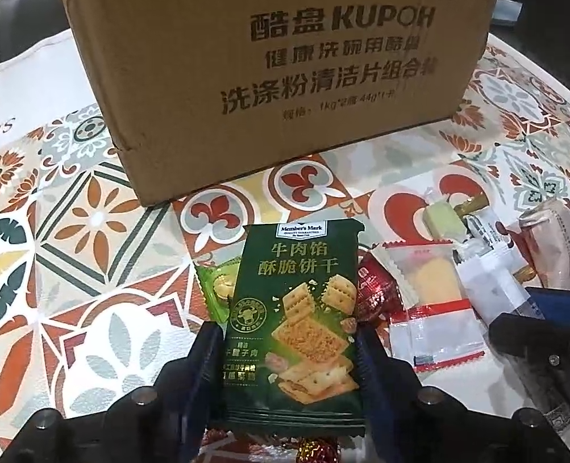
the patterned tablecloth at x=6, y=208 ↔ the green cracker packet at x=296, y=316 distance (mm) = 217
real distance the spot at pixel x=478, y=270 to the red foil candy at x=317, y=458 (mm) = 113
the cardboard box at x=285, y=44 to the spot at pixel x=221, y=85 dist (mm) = 33
